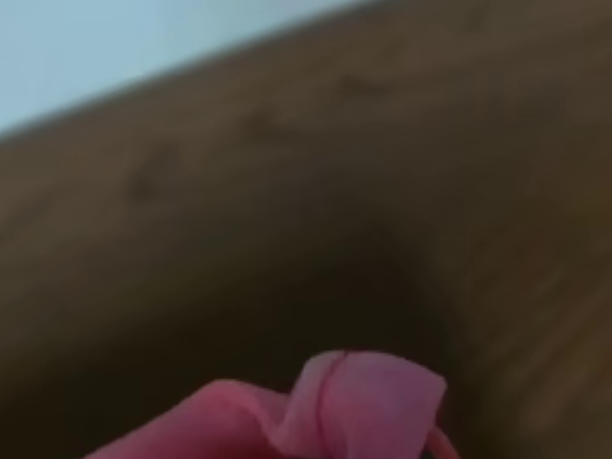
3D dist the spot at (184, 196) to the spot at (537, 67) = 27 cm
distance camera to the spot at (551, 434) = 43 cm
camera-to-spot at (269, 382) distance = 47 cm
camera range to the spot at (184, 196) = 54 cm
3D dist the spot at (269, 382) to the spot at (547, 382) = 17 cm
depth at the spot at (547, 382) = 44 cm
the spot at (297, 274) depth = 50 cm
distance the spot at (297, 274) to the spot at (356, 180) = 8 cm
